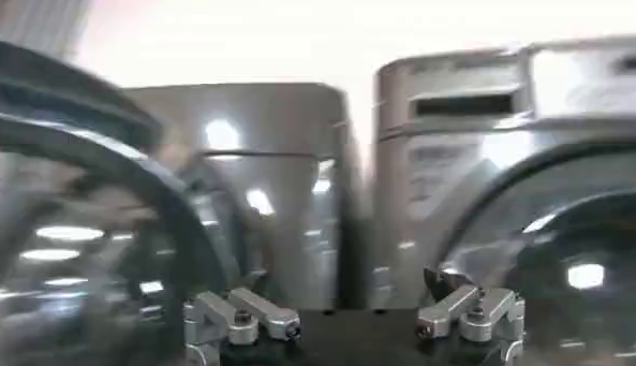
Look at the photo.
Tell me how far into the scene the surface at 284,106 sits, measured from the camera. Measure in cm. 60.8 centimeters.
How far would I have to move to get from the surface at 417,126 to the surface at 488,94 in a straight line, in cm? Approximately 12.8 centimeters.
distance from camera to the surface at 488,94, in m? 0.582 meters.
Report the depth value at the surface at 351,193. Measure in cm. Approximately 59.4 centimeters.
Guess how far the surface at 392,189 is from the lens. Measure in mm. Estimated at 573 millimeters.
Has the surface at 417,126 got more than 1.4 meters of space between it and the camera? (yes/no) no
